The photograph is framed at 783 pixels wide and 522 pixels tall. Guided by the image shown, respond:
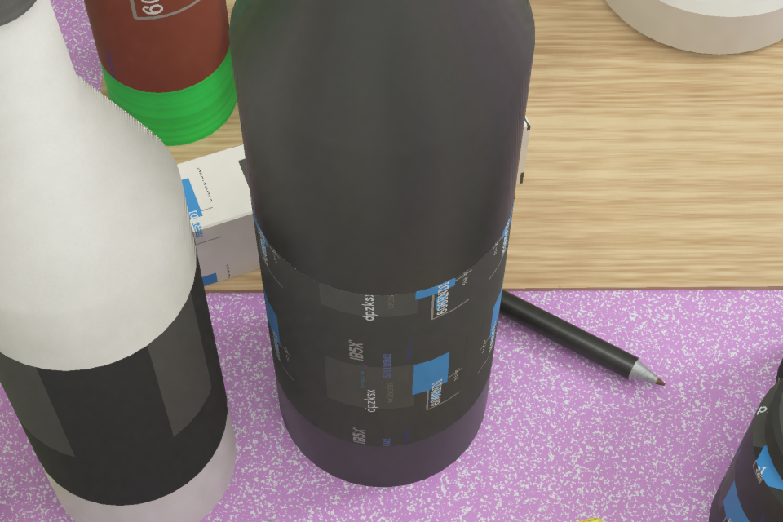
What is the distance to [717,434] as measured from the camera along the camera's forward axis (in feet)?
2.00

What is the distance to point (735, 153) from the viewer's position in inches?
26.86

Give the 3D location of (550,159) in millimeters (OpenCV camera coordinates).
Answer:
(74, -47, 680)

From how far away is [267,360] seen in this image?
0.63 m

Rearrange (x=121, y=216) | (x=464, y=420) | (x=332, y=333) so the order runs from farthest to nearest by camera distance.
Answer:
(x=464, y=420)
(x=332, y=333)
(x=121, y=216)

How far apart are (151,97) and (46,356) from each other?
227mm

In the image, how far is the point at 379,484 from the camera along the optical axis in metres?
0.60

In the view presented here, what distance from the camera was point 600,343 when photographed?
2.028ft

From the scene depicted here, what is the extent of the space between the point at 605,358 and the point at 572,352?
19 millimetres

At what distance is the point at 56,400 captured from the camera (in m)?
0.48

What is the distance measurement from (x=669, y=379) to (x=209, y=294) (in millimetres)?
202

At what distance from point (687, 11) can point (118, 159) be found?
1.170 feet

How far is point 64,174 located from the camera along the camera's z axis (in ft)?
1.32

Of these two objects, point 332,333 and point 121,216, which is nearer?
point 121,216

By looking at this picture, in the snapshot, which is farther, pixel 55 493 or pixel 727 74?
pixel 727 74

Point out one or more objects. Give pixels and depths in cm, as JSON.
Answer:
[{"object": "pen", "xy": [575, 339], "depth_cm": 62.0}]

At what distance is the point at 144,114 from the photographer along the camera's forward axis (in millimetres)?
665

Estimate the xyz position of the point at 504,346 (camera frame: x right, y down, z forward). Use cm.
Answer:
(4.9, 3.7, 63.2)
